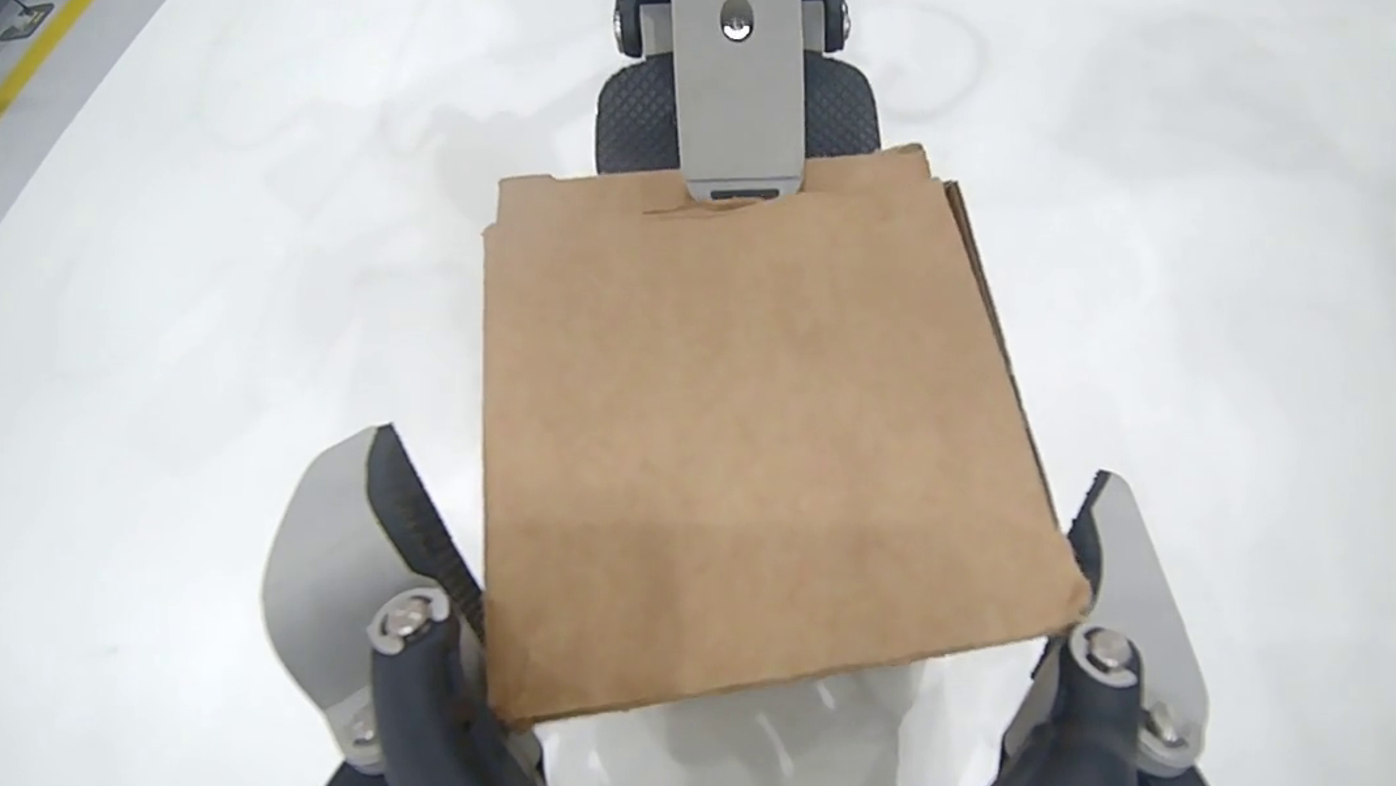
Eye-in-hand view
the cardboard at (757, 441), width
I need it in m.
Looks like 0.086 m.
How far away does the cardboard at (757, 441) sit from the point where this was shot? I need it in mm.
Estimated at 96 mm.
